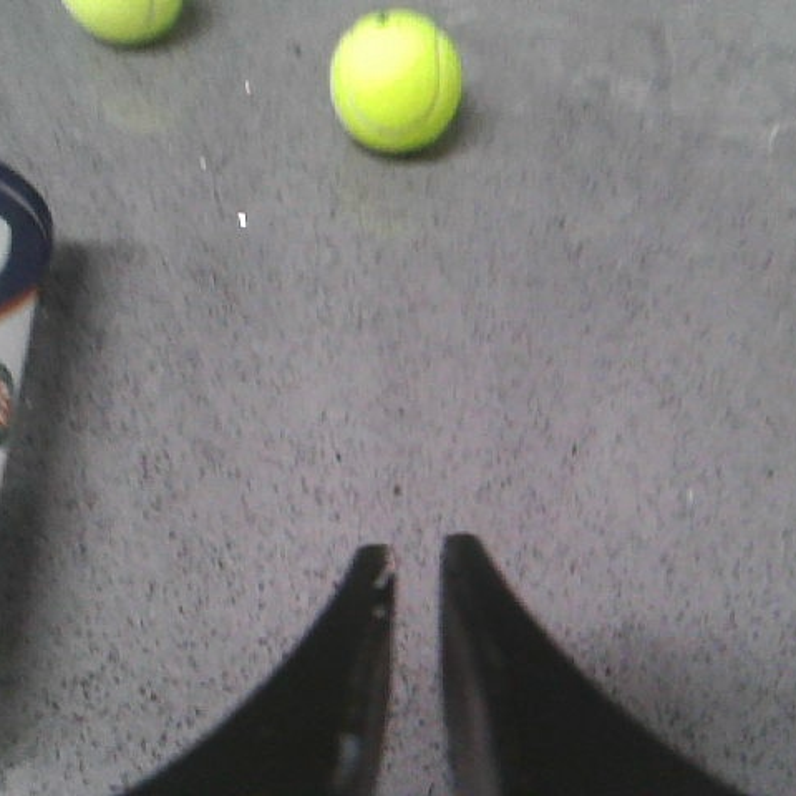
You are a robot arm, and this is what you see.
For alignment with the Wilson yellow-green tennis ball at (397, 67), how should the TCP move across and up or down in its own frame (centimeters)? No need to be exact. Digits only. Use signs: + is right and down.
-1, -7
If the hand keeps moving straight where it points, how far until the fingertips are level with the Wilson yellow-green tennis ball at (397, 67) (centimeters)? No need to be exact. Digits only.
31
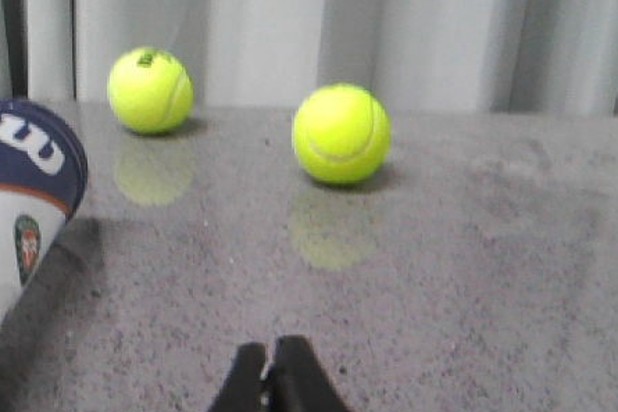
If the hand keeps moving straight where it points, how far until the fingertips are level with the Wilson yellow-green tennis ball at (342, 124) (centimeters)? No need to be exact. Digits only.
33
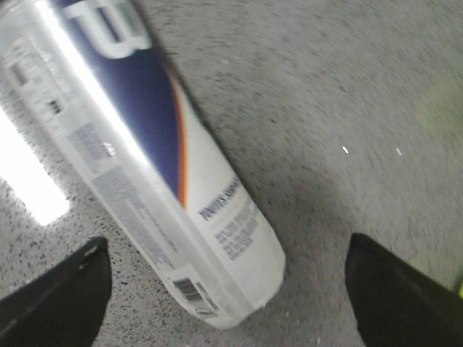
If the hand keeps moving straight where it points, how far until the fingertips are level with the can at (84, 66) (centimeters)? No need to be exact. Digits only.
7
